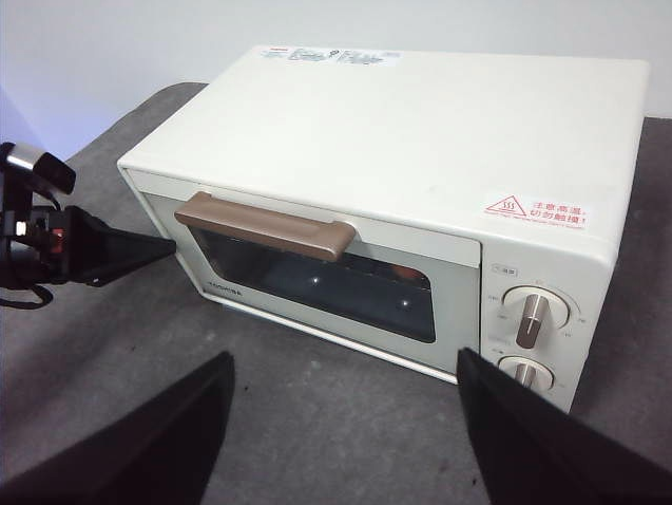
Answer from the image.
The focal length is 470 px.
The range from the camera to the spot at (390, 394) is 0.420m.
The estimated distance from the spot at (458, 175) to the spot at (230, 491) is 0.305m.
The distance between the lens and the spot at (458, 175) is 0.293m.
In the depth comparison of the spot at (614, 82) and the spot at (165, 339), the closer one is the spot at (614, 82).
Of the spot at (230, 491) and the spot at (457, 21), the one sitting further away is the spot at (457, 21).
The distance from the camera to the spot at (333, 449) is 0.396m.
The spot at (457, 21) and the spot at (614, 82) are 0.362m apart.
